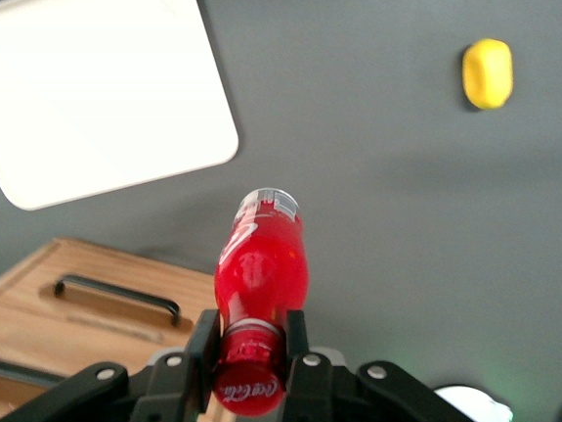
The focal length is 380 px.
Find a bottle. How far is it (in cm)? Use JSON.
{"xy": [261, 272], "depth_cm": 18.0}
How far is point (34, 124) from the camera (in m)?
0.531
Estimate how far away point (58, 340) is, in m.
0.432
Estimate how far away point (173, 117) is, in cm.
51.4
